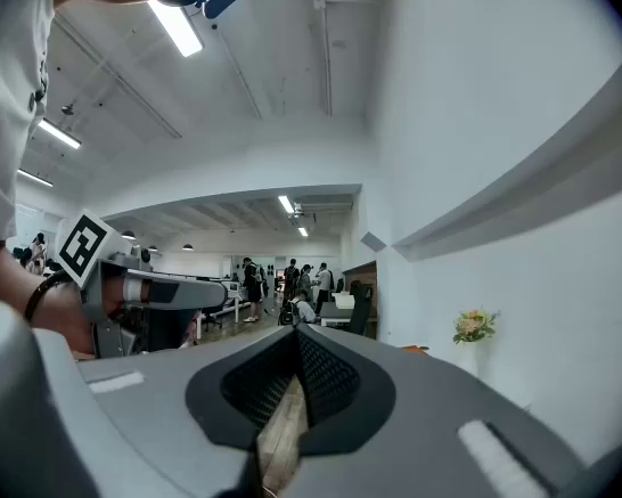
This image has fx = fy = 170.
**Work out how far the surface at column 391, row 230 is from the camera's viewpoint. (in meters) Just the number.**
1.400

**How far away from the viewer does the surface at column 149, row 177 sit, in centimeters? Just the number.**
205.6

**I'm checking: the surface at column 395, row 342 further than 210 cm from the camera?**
no

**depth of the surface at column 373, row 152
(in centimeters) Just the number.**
170.6

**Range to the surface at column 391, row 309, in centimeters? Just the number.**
134.0

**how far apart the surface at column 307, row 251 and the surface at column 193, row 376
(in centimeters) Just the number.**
497.8

